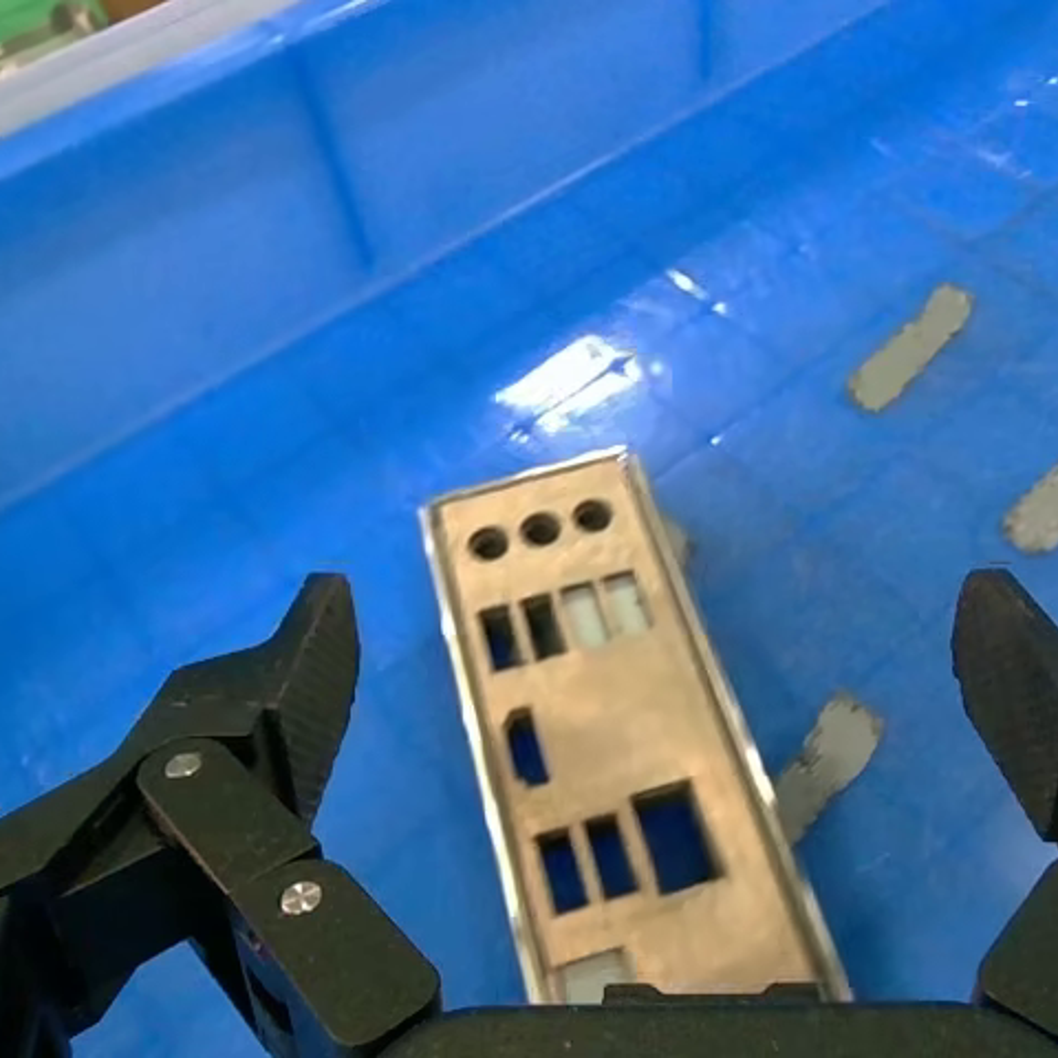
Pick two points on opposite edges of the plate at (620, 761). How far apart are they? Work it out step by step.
Real span ≈ 5.4 cm
Edge pixels: (482, 790), (741, 719)
Apparent span = sqrt((741 - 482)^2 + (790 - 719)^2) = 269 px
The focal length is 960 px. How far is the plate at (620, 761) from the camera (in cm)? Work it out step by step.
Depth = focal length * real span / apparent span = 960 * 5.4 / 269 = 19.3 cm
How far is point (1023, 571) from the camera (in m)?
0.227
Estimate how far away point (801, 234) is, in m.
0.292
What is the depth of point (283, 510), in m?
0.249
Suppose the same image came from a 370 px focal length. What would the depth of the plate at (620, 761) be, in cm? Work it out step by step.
Depth = focal length * real span / apparent span = 370 * 5.4 / 269 = 7.4 cm
